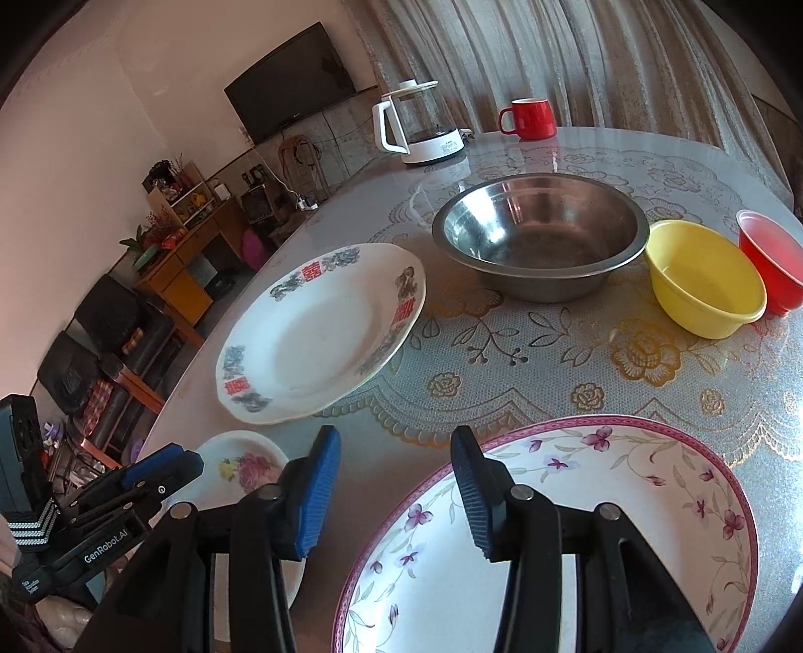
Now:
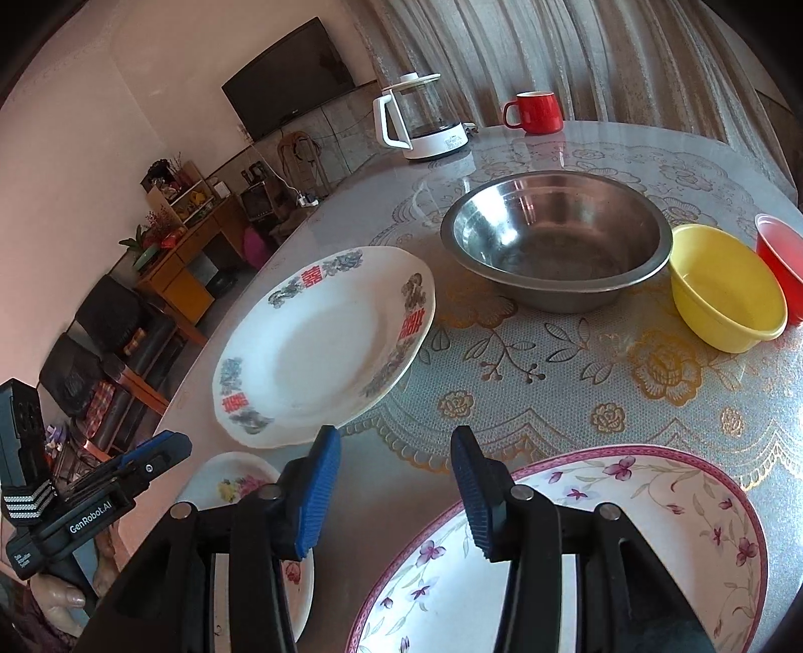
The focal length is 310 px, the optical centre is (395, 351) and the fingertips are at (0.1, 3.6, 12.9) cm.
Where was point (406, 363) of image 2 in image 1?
[397, 344]
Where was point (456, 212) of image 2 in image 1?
[447, 211]
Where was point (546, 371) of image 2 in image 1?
[529, 354]
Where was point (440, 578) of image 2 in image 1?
[428, 544]
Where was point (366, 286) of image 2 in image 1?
[362, 279]
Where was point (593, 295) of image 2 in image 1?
[572, 281]
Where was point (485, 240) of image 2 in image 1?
[475, 238]
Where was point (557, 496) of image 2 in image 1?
[538, 465]
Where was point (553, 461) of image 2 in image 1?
[531, 428]
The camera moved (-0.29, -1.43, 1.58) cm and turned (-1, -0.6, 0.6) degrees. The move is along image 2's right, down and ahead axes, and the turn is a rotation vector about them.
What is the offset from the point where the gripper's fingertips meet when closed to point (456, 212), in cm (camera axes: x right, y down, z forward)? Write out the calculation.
Same point in image 1: (447, 211)
Lens distortion: small
Corrected for the turn = (447, 211) rotated by (1, 0.6, -0.6) degrees = (449, 204)
Shift in y = 204 - 212 = -8 px, too small to triangulate
Depth ≈ 22.5 cm
Right of the camera ≈ 4.9 cm
Down from the camera ≈ -11.1 cm
From the fingertips = (right, down, depth) - fingertips = (4.9, -11.1, 22.5) - (0.1, 3.6, 12.9) = (4.8, -14.7, 9.6) cm
Between the fingers? no
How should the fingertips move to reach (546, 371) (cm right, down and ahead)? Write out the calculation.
Same point in image 1: (529, 354)
Lens distortion: small
Corrected for the turn = (529, 354) rotated by (1, 0.6, -0.6) degrees = (533, 347)
Shift in y = 347 - 371 = -24 px
Pixels from centre = 347 - 351 = -4 px
Depth = (focal length * move down - pixels from centre * move ahead) / shift = (310 * (-1.43) - (-4) * 1.58) / (-24) = (-443.3 - (-6.32)) / (-24) = -436.98 / (-24) = 18.2 cm
Right of the camera ≈ 9.8 cm
Down from the camera ≈ 1.3 cm
From the fingertips = (right, down, depth) - fingertips = (9.8, 1.3, 18.2) - (0.1, 3.6, 12.9) = (9.7, -2.3, 5.3) cm
Between the fingers? no
